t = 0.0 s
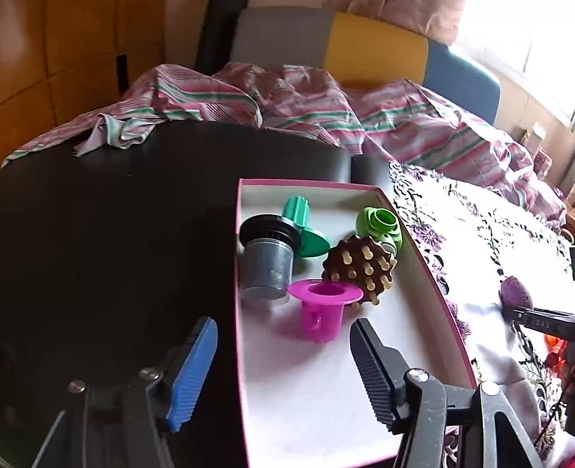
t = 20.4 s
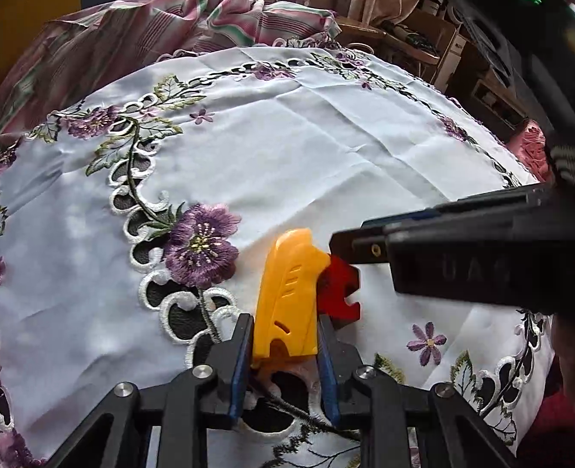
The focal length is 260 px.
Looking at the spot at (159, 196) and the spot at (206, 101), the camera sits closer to the spot at (159, 196).
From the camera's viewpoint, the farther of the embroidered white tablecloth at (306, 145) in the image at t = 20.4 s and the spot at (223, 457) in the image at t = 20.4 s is the embroidered white tablecloth at (306, 145) in the image at t = 20.4 s.
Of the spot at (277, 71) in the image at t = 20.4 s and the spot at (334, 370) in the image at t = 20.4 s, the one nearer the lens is the spot at (334, 370) in the image at t = 20.4 s.
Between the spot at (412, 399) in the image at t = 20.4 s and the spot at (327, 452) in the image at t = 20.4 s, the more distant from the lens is the spot at (327, 452) in the image at t = 20.4 s.
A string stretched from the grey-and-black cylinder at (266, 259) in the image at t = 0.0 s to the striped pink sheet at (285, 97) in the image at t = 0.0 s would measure 602 millimetres.
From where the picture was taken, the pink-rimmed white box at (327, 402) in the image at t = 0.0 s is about 168 millimetres away.
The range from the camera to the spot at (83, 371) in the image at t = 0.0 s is 152 millimetres.
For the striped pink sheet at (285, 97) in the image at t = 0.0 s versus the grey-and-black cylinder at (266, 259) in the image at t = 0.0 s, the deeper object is the striped pink sheet.
